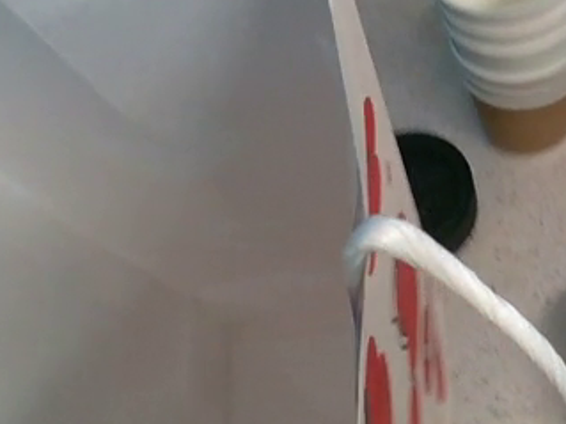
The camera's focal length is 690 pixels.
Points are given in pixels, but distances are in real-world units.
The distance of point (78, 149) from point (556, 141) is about 14 inches.
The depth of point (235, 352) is 16 inches.
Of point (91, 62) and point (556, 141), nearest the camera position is point (91, 62).
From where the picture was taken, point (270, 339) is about 16 inches away.
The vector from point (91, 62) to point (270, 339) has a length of 9 inches.
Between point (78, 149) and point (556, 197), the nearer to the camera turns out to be point (78, 149).
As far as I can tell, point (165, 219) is 11 inches from the camera.
